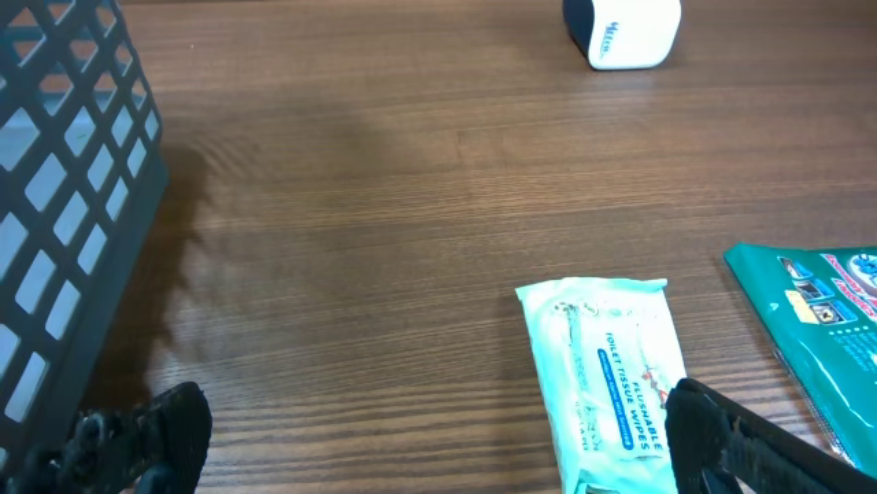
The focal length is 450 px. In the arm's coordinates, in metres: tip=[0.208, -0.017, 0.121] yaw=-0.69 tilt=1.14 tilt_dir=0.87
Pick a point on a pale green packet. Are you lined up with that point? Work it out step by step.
Pale green packet: pixel (607, 356)
Going straight down, the gripper lands: below the image
Offset right in the image ≈ 0.086 m
Offset up in the image ≈ 0.062 m
Image right, in the arm's axes = (cos(yaw), sin(yaw)) = (cos(-0.69), sin(-0.69)) = (0.771, -0.637)
Image up, in the arm's axes = (-sin(yaw), cos(yaw)) = (0.637, 0.771)
Move = offset right * image right + offset up * image up = 0.086 * (0.771, -0.637) + 0.062 * (0.637, 0.771) = (0.106, -0.007) m
New position = tip + move = (0.208, -0.017) + (0.106, -0.007) = (0.314, -0.024) m
Distance to move = sqrt(0.106^2 + (-0.007)^2) = 0.106 m
Lined up (within 0.02 m)? 0.106 >= 0.02, so no
